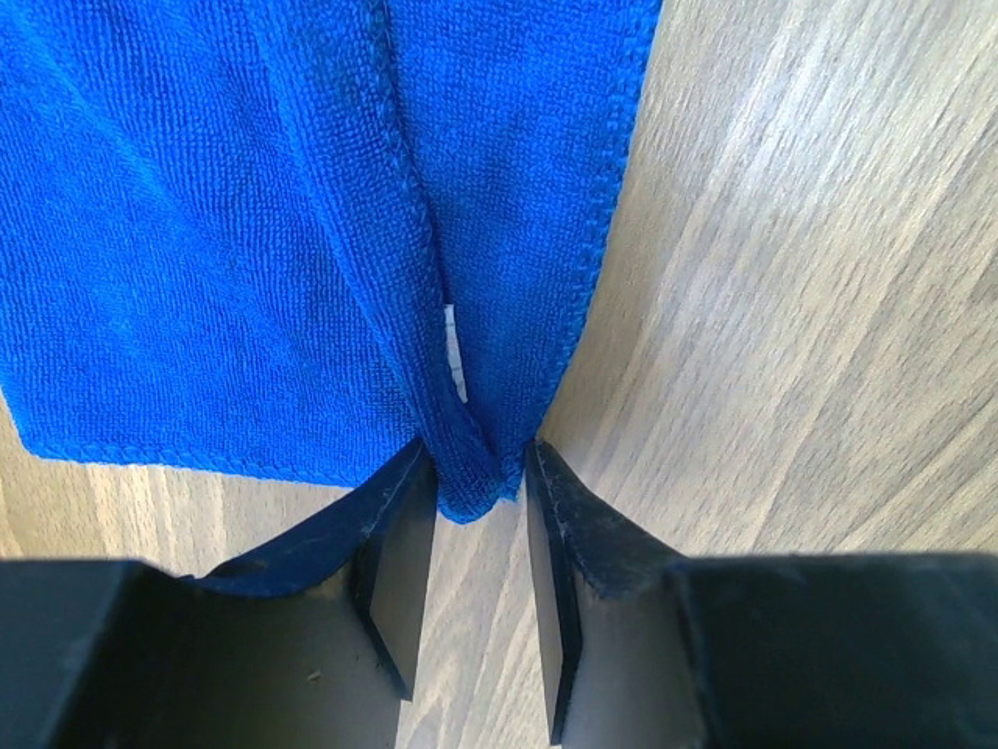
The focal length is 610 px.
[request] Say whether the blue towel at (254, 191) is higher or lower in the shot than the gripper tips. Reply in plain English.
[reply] In the shot, the blue towel at (254, 191) appears higher than the gripper tips.
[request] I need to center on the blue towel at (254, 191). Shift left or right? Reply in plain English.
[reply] The lateral correction needed for the blue towel at (254, 191) is to the left.
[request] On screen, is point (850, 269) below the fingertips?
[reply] No.
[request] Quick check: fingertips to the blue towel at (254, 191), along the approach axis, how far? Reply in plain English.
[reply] For the fingertips to be even with the blue towel at (254, 191), the arm must advance 0.024 m.
